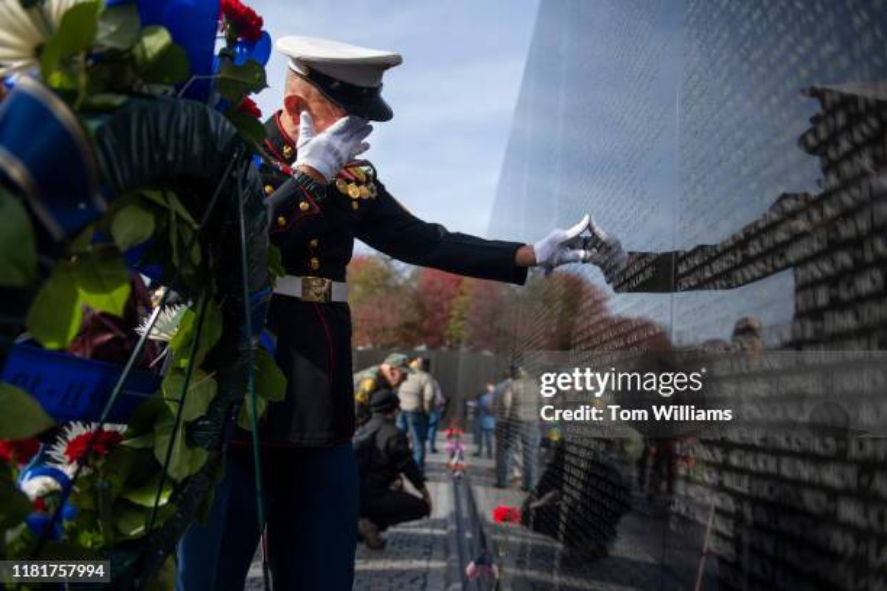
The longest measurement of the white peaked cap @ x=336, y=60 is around 1 foot.
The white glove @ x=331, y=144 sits 11 feet from the camera.
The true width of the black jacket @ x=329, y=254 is 2 feet.
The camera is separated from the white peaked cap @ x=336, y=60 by 11 feet.
